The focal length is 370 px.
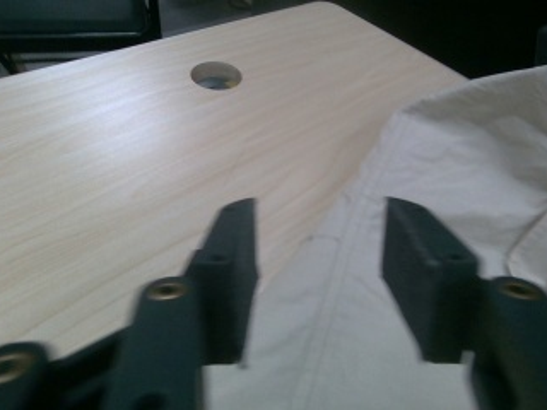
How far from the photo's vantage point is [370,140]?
1.077ft

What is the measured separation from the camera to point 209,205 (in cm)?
25.9

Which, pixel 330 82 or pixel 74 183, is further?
pixel 330 82

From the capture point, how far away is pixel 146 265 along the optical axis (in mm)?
226

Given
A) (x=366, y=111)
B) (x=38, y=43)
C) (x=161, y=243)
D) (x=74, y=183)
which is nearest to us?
(x=161, y=243)

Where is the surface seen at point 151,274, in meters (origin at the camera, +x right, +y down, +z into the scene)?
(-0.072, 0.041, 0.222)

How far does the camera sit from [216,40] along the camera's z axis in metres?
0.410

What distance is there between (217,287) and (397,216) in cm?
4.6

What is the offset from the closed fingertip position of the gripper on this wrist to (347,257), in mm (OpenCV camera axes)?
(36, 27, 132)

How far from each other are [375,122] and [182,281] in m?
0.312

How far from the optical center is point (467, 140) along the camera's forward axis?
1.041 ft

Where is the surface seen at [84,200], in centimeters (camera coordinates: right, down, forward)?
(-12.6, -0.3, 25.1)

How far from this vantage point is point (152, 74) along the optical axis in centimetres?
35.4

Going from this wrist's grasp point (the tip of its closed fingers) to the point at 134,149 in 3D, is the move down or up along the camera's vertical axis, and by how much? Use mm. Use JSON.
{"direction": "up", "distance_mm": 50}

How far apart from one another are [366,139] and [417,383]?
0.204m

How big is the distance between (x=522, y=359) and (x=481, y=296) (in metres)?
0.017

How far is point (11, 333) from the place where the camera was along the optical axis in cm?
19.3

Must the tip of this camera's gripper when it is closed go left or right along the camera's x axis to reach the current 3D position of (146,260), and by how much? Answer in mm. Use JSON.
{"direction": "left", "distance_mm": 91}

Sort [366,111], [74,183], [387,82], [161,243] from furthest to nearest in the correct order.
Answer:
[387,82], [366,111], [74,183], [161,243]

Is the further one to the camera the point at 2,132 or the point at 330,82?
the point at 330,82

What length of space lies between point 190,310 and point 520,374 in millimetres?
53

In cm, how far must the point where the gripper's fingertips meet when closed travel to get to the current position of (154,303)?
5.8

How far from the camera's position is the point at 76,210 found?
9.65 inches

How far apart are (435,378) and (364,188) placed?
0.141m

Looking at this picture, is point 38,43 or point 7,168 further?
point 38,43

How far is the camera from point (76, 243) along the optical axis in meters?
0.230

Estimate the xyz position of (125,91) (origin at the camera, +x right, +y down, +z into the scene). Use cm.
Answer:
(-13.1, -10.1, 33.2)
